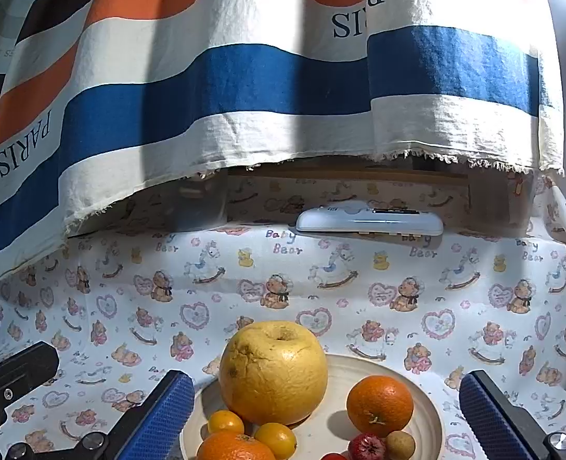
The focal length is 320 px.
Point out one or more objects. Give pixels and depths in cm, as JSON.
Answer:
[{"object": "desk", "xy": [510, 293], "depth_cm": 26.8}, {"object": "striped cloth", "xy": [224, 85], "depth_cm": 24.7}, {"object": "white remote", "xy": [370, 221], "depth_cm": 28.7}]

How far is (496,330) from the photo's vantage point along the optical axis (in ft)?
0.86

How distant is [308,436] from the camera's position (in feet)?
0.67

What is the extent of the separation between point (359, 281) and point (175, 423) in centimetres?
24.4

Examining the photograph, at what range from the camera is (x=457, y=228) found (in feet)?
1.02

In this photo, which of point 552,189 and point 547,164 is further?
point 552,189

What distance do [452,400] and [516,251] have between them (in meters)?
0.17

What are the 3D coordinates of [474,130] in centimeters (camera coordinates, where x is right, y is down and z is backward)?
(14.6, -8.5, -21.2)

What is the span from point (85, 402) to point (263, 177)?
1.180 ft

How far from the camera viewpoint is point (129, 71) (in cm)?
25.9

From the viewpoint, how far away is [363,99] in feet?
1.05

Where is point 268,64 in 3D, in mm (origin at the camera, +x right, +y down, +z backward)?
(-17, -148, -258)

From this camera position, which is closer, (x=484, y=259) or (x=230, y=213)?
(x=484, y=259)

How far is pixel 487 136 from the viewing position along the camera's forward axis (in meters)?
0.21

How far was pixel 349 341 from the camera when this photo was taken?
313 millimetres

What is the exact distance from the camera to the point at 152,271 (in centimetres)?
33.6

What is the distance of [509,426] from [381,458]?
14.4 centimetres

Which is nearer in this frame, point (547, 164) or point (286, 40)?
point (547, 164)
